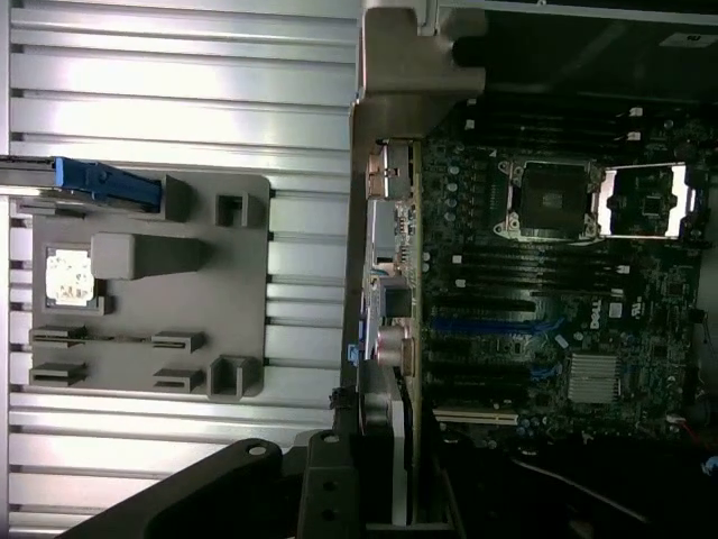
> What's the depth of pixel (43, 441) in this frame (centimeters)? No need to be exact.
43 centimeters.
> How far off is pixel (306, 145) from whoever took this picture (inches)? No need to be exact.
16 inches.
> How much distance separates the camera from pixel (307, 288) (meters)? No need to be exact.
0.42 meters.
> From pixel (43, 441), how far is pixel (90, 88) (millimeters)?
343 millimeters.
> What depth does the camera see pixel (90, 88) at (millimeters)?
406 millimeters.
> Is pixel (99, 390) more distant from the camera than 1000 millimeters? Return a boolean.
False
